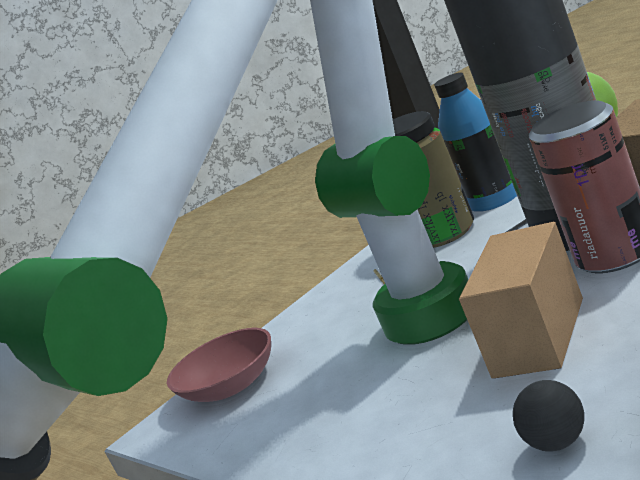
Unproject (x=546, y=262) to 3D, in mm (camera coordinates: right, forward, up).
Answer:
(159, 745, -16)

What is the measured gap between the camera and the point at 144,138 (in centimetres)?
54.8

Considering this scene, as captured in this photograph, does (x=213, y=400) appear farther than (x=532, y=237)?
Yes

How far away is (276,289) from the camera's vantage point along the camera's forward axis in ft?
10.34

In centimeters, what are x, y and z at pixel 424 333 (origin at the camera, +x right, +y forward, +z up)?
(8.3, 83.8, -7.4)

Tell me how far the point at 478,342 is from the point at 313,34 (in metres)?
3.80

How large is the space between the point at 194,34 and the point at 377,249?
0.29 m

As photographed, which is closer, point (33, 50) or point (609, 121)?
point (609, 121)

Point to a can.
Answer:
(590, 184)

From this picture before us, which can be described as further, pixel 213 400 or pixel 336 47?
pixel 213 400

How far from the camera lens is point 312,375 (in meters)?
0.87

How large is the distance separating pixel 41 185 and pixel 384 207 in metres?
3.53

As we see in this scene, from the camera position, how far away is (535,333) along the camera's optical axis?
2.366ft

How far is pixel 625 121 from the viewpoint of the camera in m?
0.97

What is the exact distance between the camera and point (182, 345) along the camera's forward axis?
3.05 metres

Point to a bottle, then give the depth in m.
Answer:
[472, 145], 1.023 m

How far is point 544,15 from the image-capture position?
2.702 feet

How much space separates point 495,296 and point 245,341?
0.30m

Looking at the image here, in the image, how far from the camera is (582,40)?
169.28 inches
